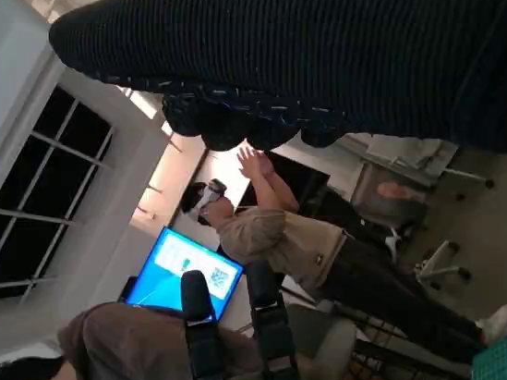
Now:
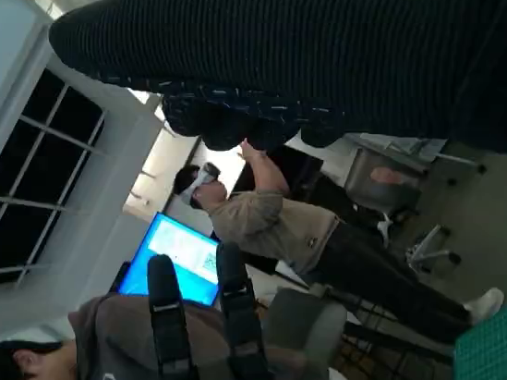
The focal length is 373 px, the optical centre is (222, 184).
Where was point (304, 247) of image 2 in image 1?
[311, 263]
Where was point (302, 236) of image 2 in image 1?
[309, 251]
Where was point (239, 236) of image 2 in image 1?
[246, 251]
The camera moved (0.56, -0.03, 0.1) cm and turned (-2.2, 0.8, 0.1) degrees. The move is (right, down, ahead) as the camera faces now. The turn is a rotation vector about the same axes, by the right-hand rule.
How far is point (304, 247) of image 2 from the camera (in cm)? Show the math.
Same point in image 1: (311, 263)
Lens distortion: small
Without the rotation = (311, 263) rotated by (2.2, -0.8, -0.1) degrees = (305, 248)
Shift in x = 305 - 304 = 1 px, too small to triangulate
Depth by eye ≈ 131.6 cm
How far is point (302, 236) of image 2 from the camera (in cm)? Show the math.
Same point in image 1: (309, 251)
Lens distortion: small
Without the rotation = (309, 251) rotated by (2.2, -0.8, -0.1) degrees = (303, 236)
Shift in x = 303 - 302 = 1 px, too small to triangulate
Depth by eye ≈ 132.7 cm
